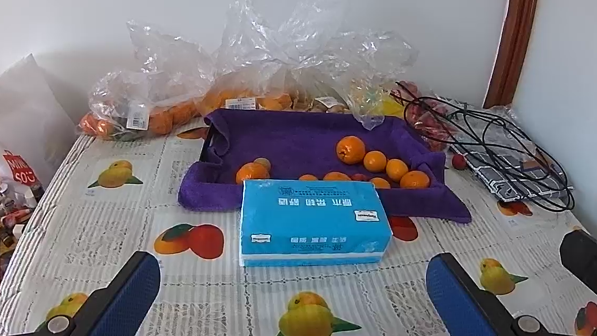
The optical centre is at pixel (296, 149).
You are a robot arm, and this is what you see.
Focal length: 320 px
Along the camera axes (x forward, y right, z up), how far is the blue tissue pack from the camera in each direction? Give signed values in centimetres.
[31.8, 1.9, -5.9]
